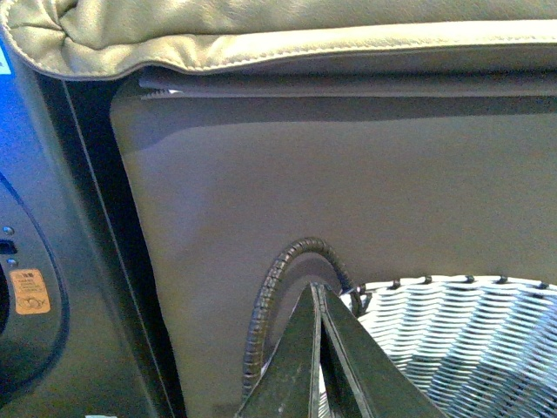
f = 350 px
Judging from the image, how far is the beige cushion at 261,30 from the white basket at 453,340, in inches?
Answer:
Around 14.2 in.
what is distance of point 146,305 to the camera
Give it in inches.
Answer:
Around 14.7 in.
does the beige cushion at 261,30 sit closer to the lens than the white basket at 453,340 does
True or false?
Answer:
True.
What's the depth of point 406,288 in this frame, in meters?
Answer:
Around 0.326 m.
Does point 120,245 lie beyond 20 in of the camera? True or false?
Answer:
False.
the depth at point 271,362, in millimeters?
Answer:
Around 68 mm.
